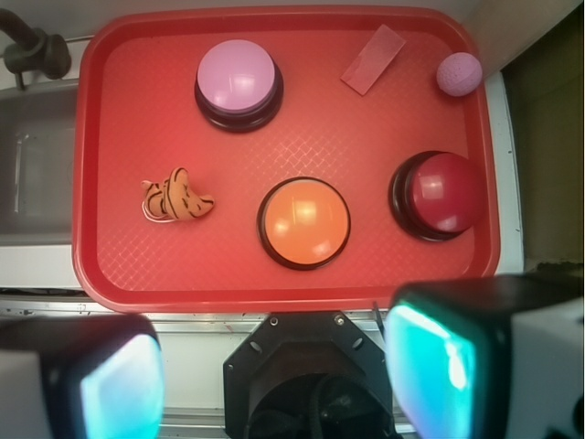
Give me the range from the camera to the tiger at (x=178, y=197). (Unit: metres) 0.249 m
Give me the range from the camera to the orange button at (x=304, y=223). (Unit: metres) 0.258 m
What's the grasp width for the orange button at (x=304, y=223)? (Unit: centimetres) 8.2 cm
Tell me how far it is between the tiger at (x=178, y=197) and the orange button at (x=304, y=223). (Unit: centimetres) 10.8 cm
